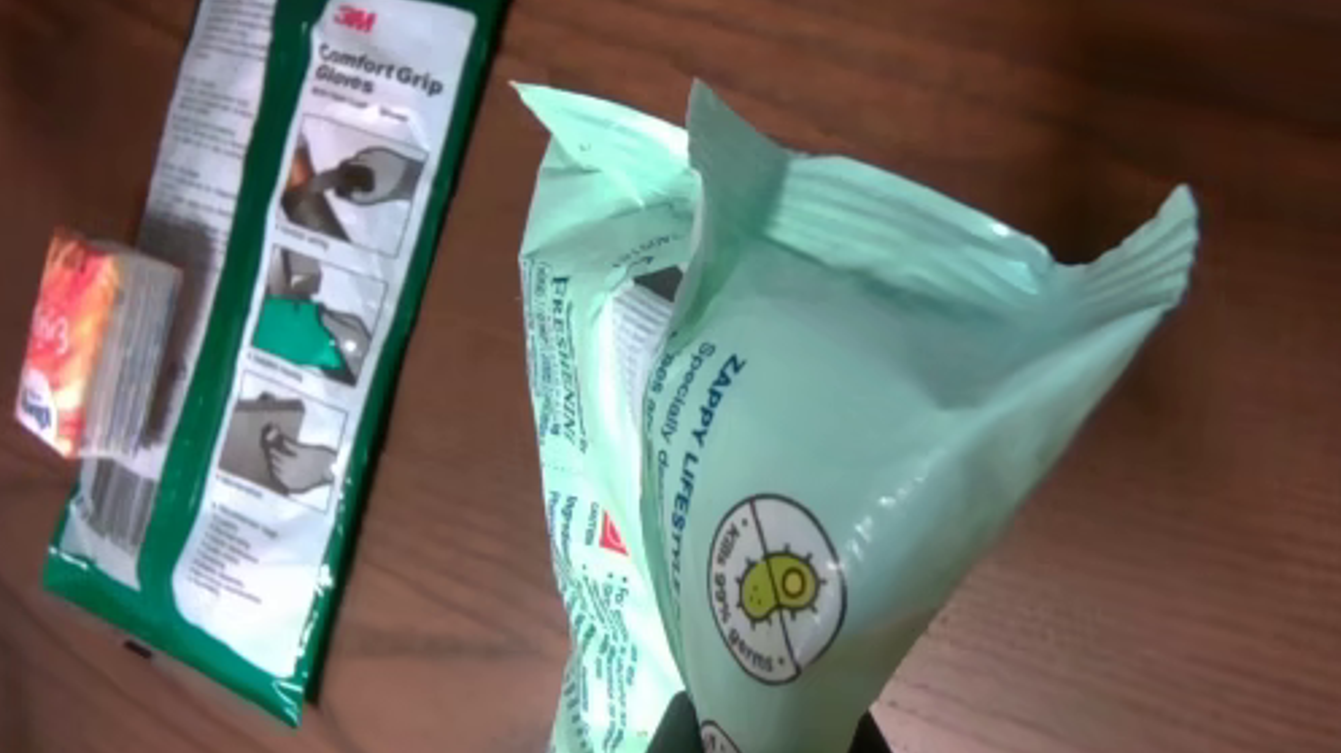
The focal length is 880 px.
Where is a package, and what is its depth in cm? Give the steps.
Position in the image: (103, 298)
Edge pixels: (68, 457), (117, 247)
Size in pixels = √((117 − 68)² + (457 − 247)²) = 216 px
Real size ≈ 7.5 cm
Depth = focal length × real size / size in pixels = 880 × 7.5 / 216 = 30.6 cm
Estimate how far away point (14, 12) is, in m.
0.372
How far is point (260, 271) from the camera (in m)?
0.315
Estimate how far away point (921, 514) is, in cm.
7.0
